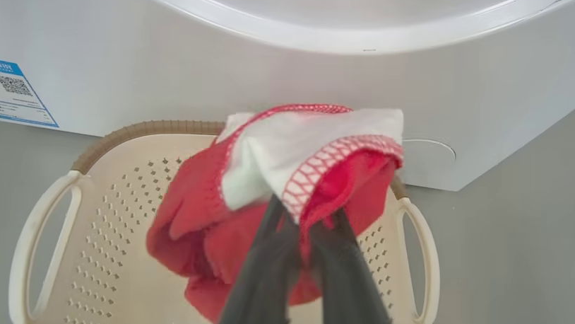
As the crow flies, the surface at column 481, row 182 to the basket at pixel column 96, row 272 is 49.6 cm.
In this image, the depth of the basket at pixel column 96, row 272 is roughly 32.5 cm.
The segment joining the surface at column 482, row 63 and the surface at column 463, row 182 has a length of 23.9 cm.
